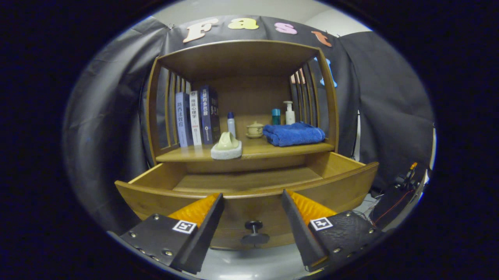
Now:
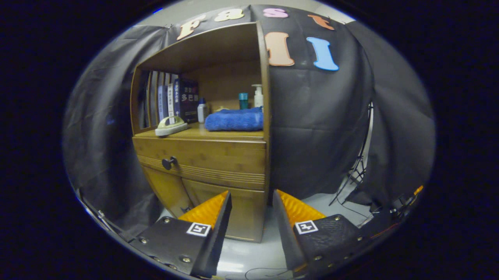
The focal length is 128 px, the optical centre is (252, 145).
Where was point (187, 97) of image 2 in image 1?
[213, 110]
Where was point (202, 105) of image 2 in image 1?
[232, 120]
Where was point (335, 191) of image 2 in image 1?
hidden
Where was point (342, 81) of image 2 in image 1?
[341, 96]
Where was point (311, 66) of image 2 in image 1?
[318, 84]
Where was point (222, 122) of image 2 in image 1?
[297, 137]
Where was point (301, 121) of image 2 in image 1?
hidden
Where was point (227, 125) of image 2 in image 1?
[302, 140]
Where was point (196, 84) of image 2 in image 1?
[216, 96]
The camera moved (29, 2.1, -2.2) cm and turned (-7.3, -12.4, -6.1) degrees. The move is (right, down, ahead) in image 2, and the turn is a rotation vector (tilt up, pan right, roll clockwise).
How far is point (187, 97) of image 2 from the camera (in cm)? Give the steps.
Same point in image 1: (213, 110)
Lens distortion: too large to triangulate
Depth ~ 54.0 cm
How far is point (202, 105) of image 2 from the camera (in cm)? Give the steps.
Same point in image 1: (232, 120)
Lens distortion: too large to triangulate
Depth ~ 55.7 cm
